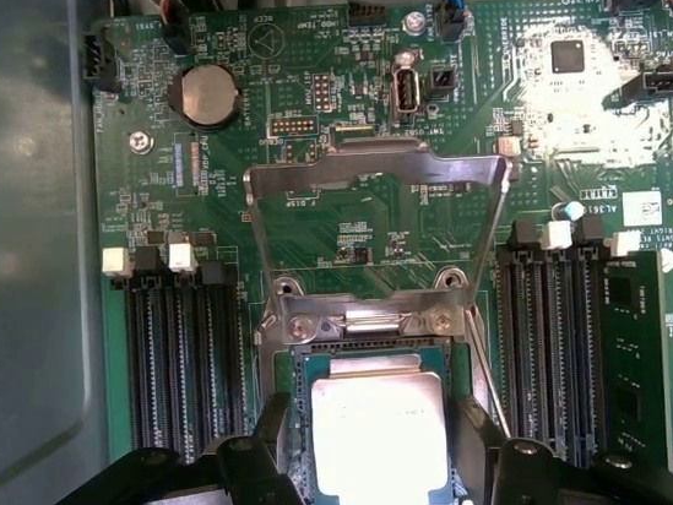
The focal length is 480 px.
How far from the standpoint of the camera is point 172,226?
16.4cm

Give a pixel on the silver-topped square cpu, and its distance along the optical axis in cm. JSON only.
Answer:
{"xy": [379, 428], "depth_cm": 15.5}

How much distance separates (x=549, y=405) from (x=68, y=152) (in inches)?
7.01

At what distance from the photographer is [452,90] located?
162 millimetres

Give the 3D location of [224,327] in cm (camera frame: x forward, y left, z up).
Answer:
(16.1, 3.7, -2.5)

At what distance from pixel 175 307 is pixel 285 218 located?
0.153ft

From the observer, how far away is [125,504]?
88mm

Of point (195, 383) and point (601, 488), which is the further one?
point (195, 383)

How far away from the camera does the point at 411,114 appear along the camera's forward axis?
0.159 meters

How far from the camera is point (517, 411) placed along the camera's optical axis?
0.526 feet

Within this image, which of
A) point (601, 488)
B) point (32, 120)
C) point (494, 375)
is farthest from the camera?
point (494, 375)

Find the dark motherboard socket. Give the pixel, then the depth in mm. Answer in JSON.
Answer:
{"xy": [299, 373], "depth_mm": 159}

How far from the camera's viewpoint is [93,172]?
0.537 feet

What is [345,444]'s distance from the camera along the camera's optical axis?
0.507ft

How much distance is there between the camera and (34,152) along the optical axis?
0.136 metres

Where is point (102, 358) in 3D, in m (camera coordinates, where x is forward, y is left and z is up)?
(0.160, 0.079, -0.036)

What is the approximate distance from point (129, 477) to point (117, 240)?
9.1cm

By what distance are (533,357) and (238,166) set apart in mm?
118

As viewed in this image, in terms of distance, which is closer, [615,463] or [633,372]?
[615,463]
